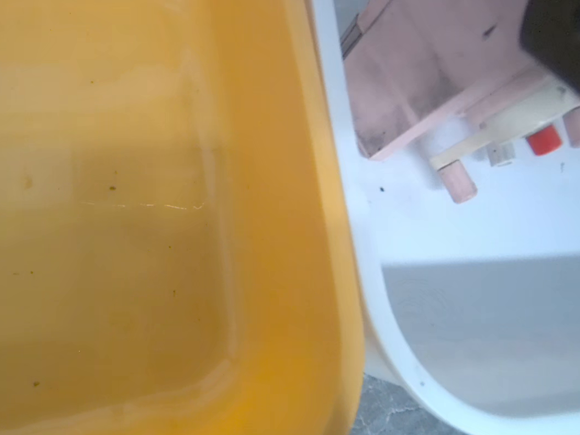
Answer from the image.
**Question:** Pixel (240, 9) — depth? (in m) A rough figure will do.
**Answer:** It's about 0.16 metres away.

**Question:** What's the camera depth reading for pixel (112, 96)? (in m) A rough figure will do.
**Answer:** Depth: 0.17 metres.

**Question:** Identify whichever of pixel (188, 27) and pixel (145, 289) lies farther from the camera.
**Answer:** Pixel (188, 27) is further away.

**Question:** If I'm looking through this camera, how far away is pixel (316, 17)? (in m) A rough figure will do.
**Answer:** It's roughly 0.14 metres from the lens.

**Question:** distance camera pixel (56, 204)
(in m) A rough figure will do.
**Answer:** I'd say 0.15 metres.

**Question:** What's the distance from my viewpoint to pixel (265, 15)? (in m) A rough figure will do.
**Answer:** I'd estimate 0.15 metres.

